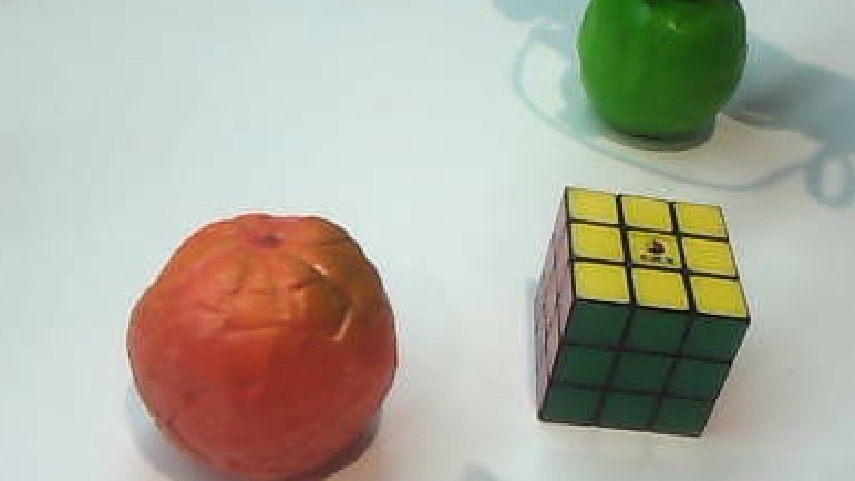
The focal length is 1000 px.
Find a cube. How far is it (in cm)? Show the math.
Pixel: (641, 302)
Edge pixels: (631, 427), (654, 198)
Apparent size = √((654 − 631)² + (427 − 198)²) = 230 px
Actual size ≈ 7.8 cm
Distance from the camera = focal length × actual size / apparent size = 1000 × 7.8 / 230 = 33.9 cm
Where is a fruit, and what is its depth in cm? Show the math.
Pixel: (262, 340)
Edge pixels: (186, 449), (351, 237)
Apparent size = √((351 − 186)² + (449 − 237)²) = 269 px
Actual size ≈ 7.3 cm
Distance from the camera = focal length × actual size / apparent size = 1000 × 7.3 / 269 = 27.1 cm
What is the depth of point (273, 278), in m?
0.27
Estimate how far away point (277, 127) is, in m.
0.44
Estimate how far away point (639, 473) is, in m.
0.33
